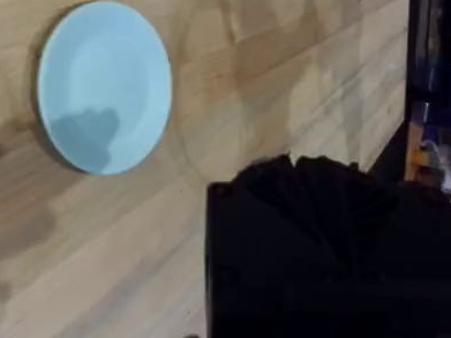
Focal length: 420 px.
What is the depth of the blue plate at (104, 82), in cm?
27.5
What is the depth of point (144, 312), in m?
0.347
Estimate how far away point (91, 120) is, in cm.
27.6
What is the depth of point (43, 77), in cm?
24.2
